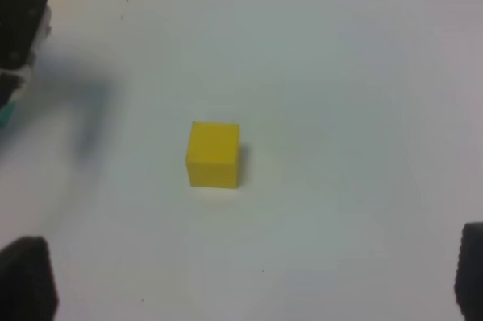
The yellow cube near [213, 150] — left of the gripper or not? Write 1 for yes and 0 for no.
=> 1
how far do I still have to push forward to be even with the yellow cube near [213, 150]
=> In the gripper's forward direction, the gap from the tips to the yellow cube near [213, 150] measures 0.250 m.
